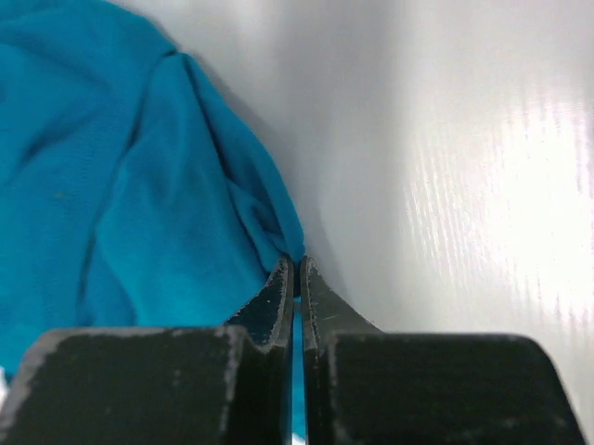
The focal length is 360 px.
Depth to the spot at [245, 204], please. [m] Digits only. 0.170
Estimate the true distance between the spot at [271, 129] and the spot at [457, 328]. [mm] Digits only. 146
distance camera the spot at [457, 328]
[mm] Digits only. 190
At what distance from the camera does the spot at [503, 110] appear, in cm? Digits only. 15.7
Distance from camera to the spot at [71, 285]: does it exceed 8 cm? Yes
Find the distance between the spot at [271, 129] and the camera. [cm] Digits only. 19.7
